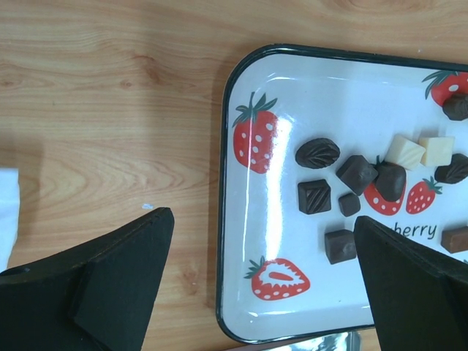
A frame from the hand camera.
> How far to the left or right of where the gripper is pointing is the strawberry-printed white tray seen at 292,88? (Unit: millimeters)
21 mm to the right
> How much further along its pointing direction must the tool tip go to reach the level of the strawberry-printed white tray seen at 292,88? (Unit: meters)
0.134 m
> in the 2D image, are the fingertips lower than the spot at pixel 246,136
yes
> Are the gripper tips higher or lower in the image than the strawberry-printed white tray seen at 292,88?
lower
